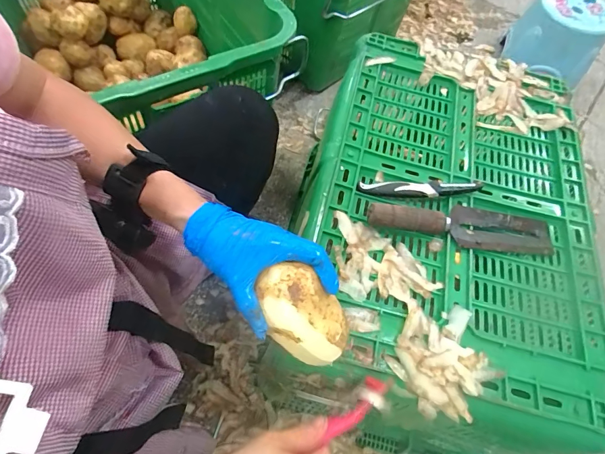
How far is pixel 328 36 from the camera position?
35.92 inches

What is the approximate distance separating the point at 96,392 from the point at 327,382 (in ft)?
0.724

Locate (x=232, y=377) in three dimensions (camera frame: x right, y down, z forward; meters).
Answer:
(-0.128, 0.277, 0.690)

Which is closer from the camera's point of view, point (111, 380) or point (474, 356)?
point (111, 380)

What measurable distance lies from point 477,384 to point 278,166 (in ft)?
2.213

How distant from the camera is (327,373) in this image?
398 mm

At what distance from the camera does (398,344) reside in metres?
0.408

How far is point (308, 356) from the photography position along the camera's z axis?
13.51 inches

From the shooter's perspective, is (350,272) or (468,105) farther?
(468,105)

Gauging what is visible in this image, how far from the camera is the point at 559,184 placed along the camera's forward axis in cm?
54.6

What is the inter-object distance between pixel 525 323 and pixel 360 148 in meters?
0.305

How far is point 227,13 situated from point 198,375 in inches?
29.14

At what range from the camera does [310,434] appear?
339 mm

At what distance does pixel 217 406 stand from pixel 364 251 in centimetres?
42.4

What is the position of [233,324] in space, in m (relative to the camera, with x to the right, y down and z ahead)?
(-0.135, 0.192, 0.740)

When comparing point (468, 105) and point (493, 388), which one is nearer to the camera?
point (493, 388)

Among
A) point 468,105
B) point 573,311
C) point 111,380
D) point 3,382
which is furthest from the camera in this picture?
point 468,105

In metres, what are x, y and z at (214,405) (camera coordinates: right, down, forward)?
(-0.158, 0.320, 0.673)

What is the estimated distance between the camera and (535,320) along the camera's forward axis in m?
0.446

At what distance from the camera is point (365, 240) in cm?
47.2

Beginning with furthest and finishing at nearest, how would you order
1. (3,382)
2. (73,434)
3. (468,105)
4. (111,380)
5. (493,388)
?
(468,105) → (493,388) → (111,380) → (73,434) → (3,382)

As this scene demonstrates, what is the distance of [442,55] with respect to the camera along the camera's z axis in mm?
632
